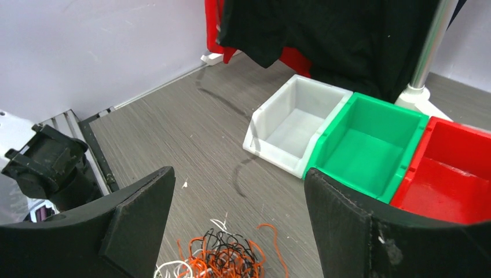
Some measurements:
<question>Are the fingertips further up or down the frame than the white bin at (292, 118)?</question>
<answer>Down</answer>
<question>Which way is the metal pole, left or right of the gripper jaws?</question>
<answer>right</answer>
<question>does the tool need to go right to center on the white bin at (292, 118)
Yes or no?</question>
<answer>Yes</answer>
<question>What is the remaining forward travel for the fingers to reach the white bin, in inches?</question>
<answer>11.6</answer>
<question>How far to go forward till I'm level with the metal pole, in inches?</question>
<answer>11.8</answer>
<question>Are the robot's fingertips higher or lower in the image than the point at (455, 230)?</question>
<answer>Higher</answer>
